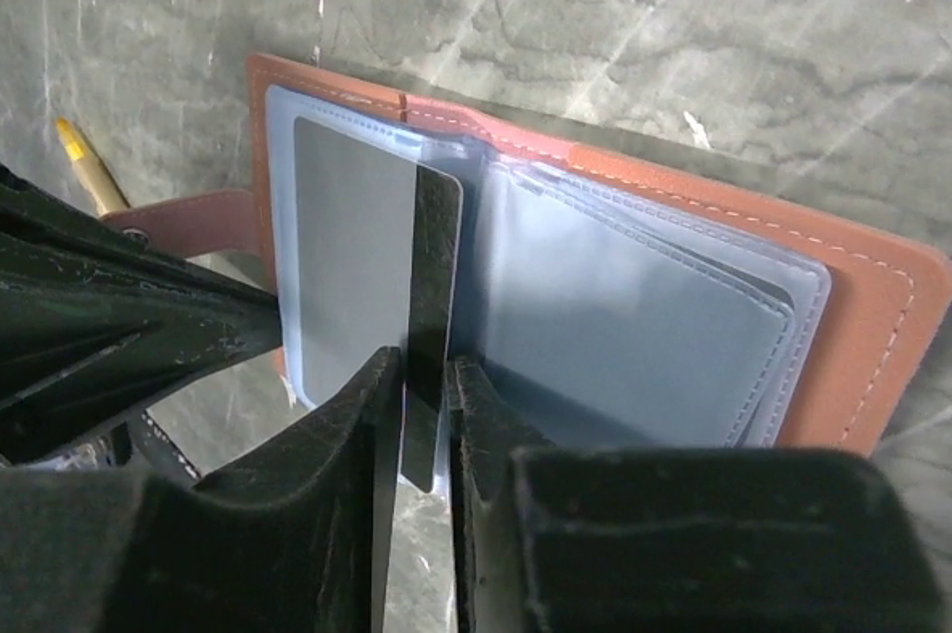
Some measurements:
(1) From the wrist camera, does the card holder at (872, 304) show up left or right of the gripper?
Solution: right
